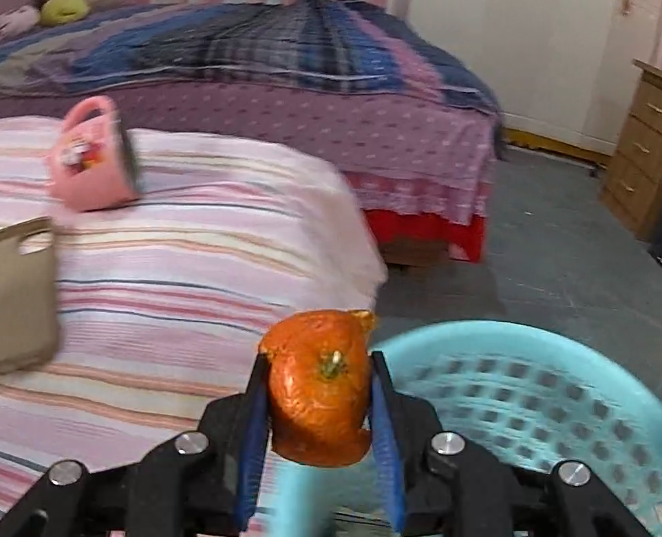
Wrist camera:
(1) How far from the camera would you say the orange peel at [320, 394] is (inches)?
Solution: 3.7
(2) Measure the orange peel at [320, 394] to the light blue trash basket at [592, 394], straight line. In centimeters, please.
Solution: 23.9
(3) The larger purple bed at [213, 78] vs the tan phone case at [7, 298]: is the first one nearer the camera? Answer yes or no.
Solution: No
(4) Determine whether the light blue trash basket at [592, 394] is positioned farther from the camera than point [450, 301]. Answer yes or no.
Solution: No
